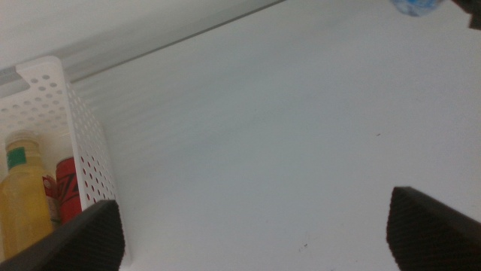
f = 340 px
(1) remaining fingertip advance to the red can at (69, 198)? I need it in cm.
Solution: Approx. 25.9 centimetres
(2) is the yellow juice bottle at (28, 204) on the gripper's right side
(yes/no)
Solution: No
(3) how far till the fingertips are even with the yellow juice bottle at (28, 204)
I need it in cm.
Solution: Approx. 25.6 centimetres
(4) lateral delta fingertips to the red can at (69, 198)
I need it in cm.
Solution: 21.0 centimetres left
